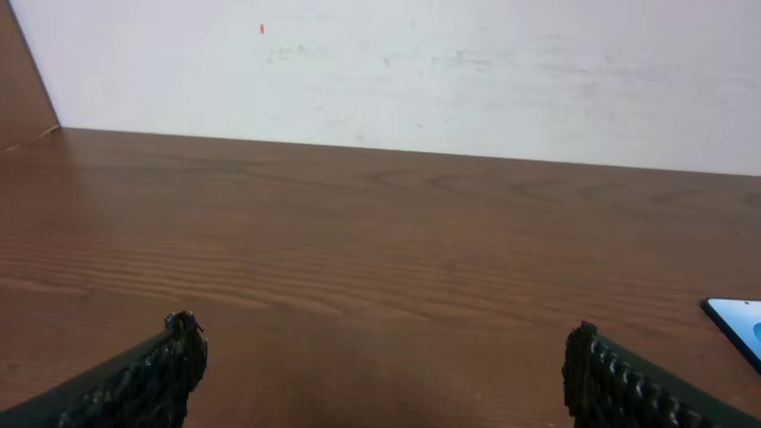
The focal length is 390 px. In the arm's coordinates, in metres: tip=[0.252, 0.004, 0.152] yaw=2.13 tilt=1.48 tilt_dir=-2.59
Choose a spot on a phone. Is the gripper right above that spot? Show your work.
Phone: at (735, 314)
Where the gripper would land: below the picture
Error right in the picture ≈ 0.314 m
Error up in the picture ≈ 0.174 m
Picture right, in the arm's axes = (cos(yaw), sin(yaw)) = (cos(2.13), sin(2.13)) = (-0.531, 0.848)
Picture up, in the arm's axes = (-sin(yaw), cos(yaw)) = (-0.848, -0.531)
Move = error right × picture right + error up × picture up = 0.314 × (-0.531, 0.848) + 0.174 × (-0.848, -0.531) = (-0.314, 0.174) m
Target = tip + move = (0.252, 0.004) + (-0.314, 0.174) = (-0.062, 0.178) m
Length of the move = √((-0.314)² + 0.174²) = 0.359 m
Lined up (within 0.02 m)? 0.359 ≥ 0.02, so no
